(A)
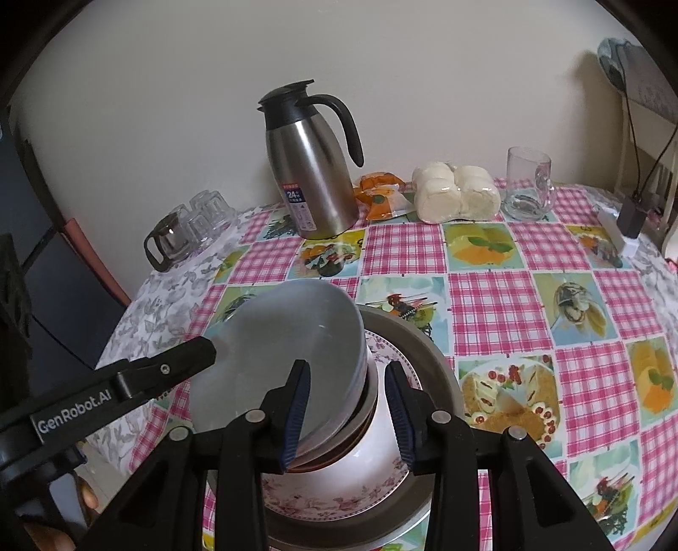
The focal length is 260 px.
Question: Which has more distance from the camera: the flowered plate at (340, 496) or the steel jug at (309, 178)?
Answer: the steel jug

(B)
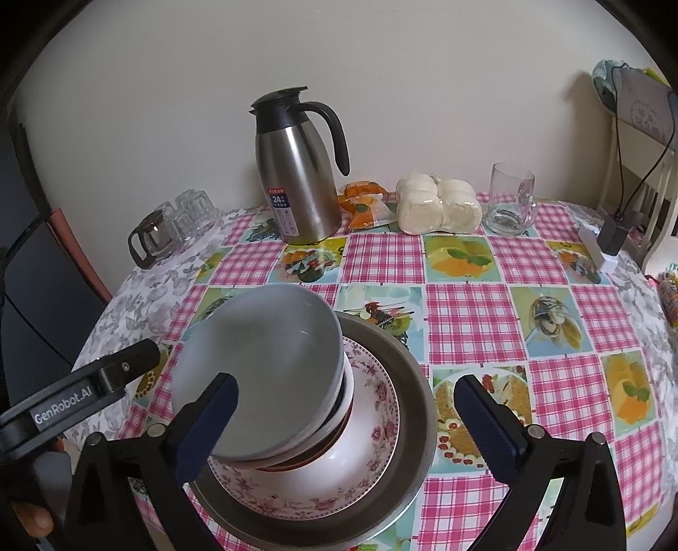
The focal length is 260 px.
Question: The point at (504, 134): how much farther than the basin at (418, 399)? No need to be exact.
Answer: 22cm

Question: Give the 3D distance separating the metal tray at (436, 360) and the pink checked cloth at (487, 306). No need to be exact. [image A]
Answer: 13cm

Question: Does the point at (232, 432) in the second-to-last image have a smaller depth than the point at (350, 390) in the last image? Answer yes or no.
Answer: yes

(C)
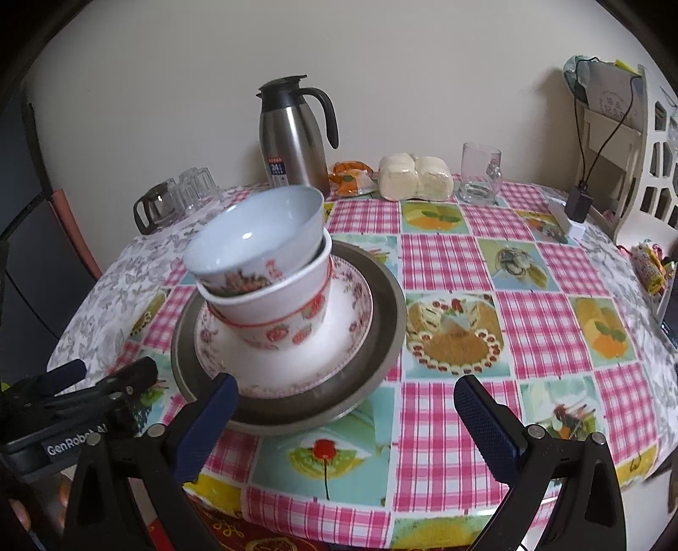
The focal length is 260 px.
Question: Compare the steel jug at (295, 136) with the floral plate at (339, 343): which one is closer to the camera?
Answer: the floral plate

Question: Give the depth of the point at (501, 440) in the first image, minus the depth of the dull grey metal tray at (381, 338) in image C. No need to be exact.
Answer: -15cm

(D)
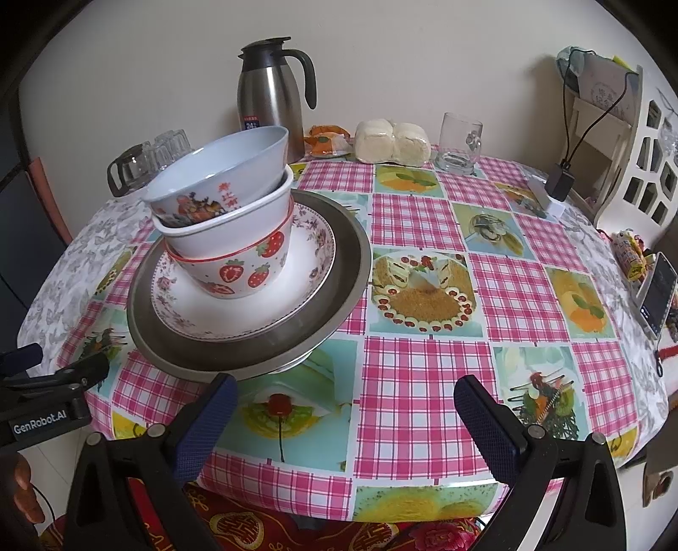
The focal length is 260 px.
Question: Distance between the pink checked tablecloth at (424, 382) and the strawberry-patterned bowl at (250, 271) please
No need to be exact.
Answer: 16cm

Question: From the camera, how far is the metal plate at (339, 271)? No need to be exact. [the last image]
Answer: 21cm

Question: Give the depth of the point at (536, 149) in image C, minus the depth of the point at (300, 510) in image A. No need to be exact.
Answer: 33cm

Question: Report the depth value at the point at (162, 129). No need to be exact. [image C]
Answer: 55cm

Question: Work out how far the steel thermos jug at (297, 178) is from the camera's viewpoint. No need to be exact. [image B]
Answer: 38cm

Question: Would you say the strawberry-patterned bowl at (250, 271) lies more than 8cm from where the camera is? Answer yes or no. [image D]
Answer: yes

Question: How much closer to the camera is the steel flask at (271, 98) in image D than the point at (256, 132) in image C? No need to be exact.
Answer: 22cm

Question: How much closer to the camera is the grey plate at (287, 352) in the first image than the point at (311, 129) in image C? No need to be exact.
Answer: 26cm

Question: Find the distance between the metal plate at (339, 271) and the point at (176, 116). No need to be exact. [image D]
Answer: 77cm

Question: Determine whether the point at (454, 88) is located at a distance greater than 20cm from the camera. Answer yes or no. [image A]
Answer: yes

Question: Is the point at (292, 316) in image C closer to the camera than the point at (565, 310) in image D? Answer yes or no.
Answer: yes

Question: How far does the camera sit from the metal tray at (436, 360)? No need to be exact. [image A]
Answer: 20cm

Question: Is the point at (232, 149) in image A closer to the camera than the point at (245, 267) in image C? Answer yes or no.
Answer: no

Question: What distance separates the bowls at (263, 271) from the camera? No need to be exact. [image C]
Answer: 15cm

